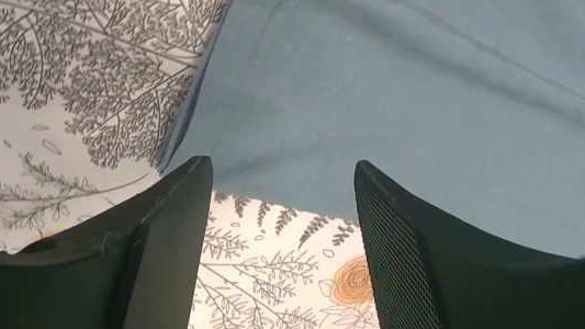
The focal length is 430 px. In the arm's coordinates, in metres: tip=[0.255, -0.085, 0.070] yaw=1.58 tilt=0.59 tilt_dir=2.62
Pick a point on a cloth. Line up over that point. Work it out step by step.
Cloth: pixel (441, 31)
Where the gripper would land: (241, 112)
Gap right in the picture ~ 0.102 m
Gap up in the picture ~ 0.033 m
Picture right, in the arm's axes = (cos(yaw), sin(yaw)) = (cos(1.58), sin(1.58)) = (-0.009, 1.000)
Picture up, in the arm's axes = (-sin(yaw), cos(yaw)) = (-1.000, -0.009)
Move = gap right * picture right + gap up * picture up = 0.102 * (-0.009, 1.000) + 0.033 * (-1.000, -0.009) = (-0.034, 0.102) m
Target = tip + move = (0.255, -0.085) + (-0.034, 0.102) = (0.221, 0.017) m
Length of the move = sqrt((-0.034)**2 + 0.102**2) = 0.108 m
Lined up before the move (within 0.02 m)? 0.108 >= 0.02, so no
